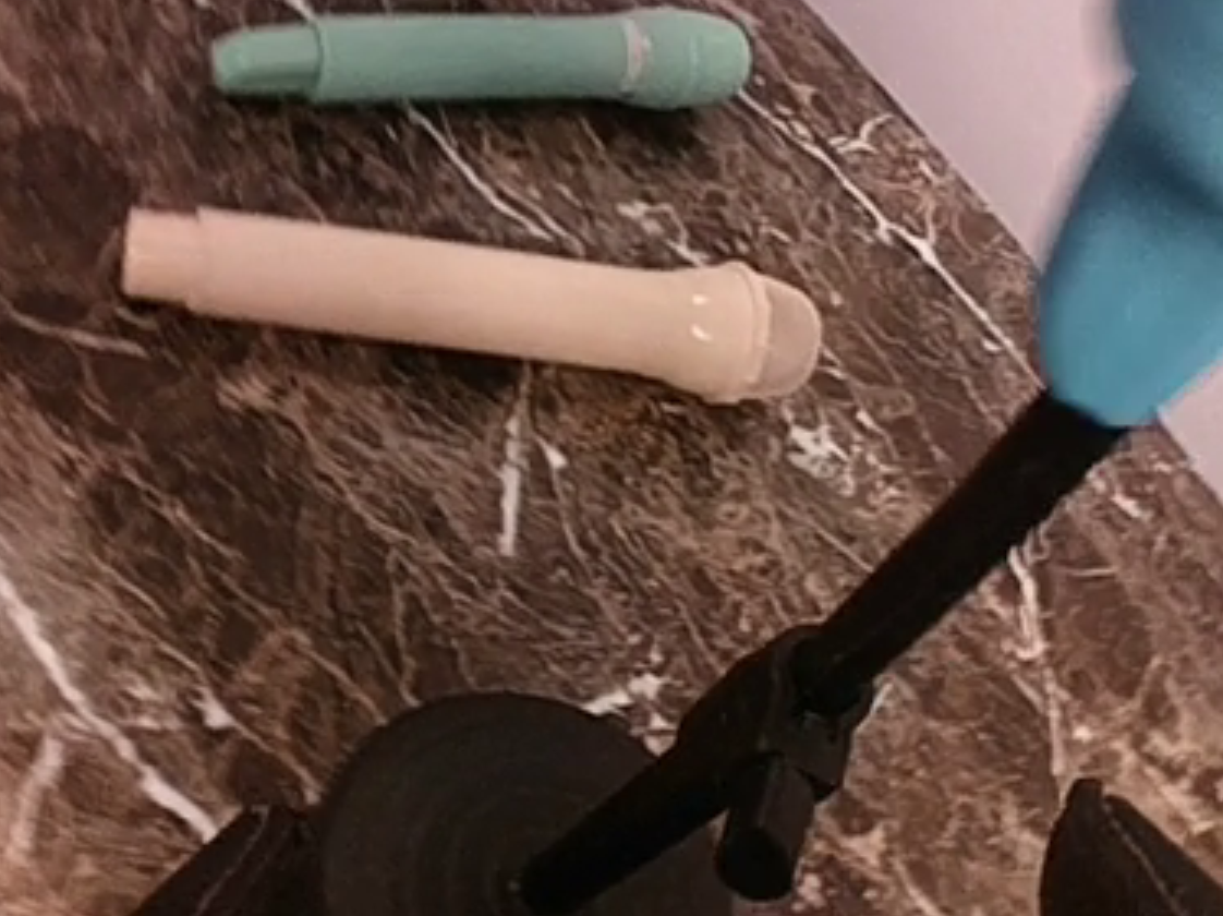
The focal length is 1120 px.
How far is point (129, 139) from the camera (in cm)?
33.6
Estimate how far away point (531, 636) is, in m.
0.31
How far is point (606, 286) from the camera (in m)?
0.36
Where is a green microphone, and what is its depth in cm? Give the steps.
Location: (665, 57)
Edge pixels: (482, 17), (482, 99)
Apparent size = 99 - 17 = 82 px
Physical size ≈ 3.1 cm
Distance = focal length * physical size / apparent size = 1120 * 3.1 / 82 = 42.3 cm
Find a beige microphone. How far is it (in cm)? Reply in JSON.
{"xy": [730, 335], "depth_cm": 37.2}
